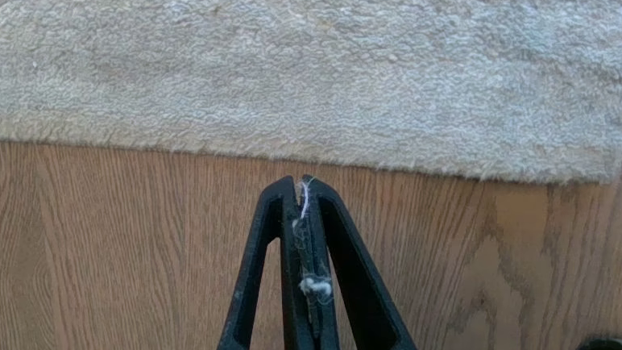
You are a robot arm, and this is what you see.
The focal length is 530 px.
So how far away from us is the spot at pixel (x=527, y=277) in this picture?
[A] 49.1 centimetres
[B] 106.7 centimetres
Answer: [A] 49.1 centimetres
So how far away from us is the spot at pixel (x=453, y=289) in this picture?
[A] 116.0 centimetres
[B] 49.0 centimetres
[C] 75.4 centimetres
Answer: [B] 49.0 centimetres
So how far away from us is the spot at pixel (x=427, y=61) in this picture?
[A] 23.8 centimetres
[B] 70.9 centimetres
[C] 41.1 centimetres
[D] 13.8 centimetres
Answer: [C] 41.1 centimetres
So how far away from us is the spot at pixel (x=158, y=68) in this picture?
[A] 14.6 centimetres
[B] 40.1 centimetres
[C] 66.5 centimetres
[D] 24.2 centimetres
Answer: [B] 40.1 centimetres
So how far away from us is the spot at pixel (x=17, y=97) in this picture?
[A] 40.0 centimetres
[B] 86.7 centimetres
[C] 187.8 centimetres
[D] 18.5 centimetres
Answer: [A] 40.0 centimetres
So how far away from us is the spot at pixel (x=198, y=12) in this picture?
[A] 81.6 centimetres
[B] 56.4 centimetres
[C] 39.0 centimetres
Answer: [C] 39.0 centimetres
